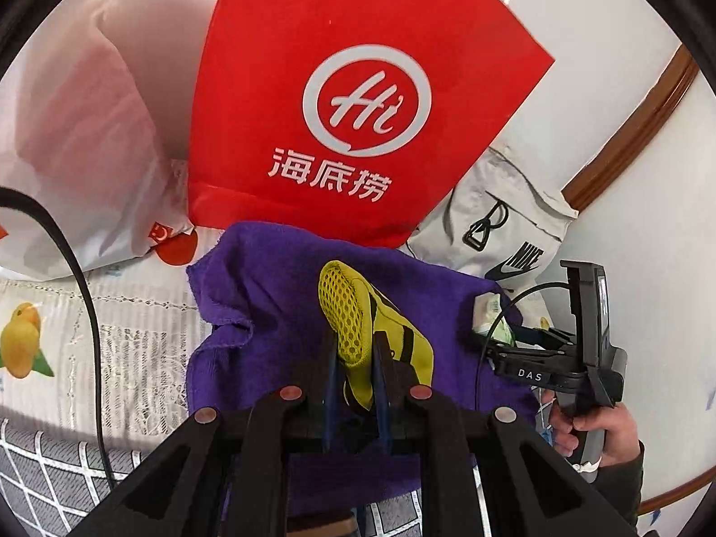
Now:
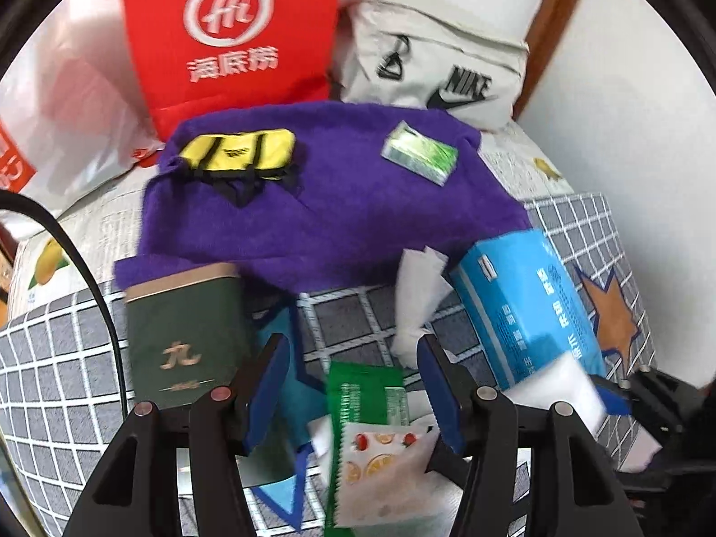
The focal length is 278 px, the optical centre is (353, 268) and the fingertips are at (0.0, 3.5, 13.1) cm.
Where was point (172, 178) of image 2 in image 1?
[232, 350]
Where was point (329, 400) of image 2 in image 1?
out of view
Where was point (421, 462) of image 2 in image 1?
out of view
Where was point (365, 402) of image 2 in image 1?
out of view
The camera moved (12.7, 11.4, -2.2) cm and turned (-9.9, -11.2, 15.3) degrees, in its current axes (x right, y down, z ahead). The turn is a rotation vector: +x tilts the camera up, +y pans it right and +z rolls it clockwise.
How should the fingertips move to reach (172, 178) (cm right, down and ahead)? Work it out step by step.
Same point in image 1: (232, 350)
Lens distortion: too large to triangulate
Depth ≈ 19.8 cm
Right of the camera ≈ -16.0 cm
Down from the camera ≈ -8.1 cm
Offset = (right, down, depth) - fingertips = (-16.0, -8.1, 19.8) - (0.0, 3.5, 13.1) = (-16.0, -11.6, 6.7) cm
Between the fingers? no
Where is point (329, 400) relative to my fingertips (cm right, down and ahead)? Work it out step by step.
Same point in image 1: out of view, so can't triangulate
Depth ≈ 15.9 cm
Right of the camera ≈ -1.5 cm
Down from the camera ≈ 8.2 cm
Offset = (right, down, depth) - fingertips = (-1.5, 8.2, 15.9) - (0.0, 3.5, 13.1) = (-1.5, 4.7, 2.8) cm
Between the fingers? no
